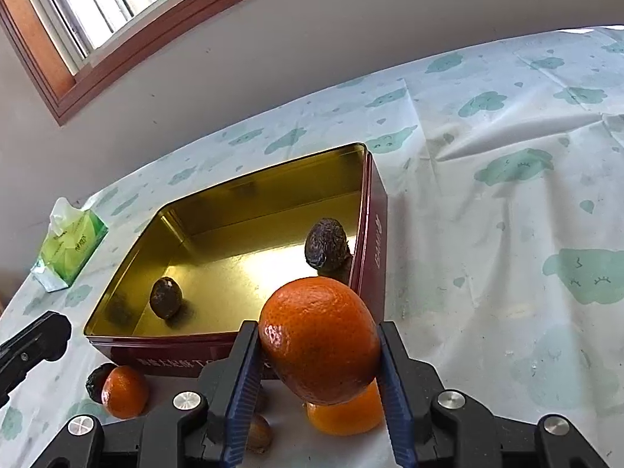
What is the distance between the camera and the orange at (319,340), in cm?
9.7 cm or so.
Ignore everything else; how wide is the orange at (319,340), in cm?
Looks like 3.3 cm.
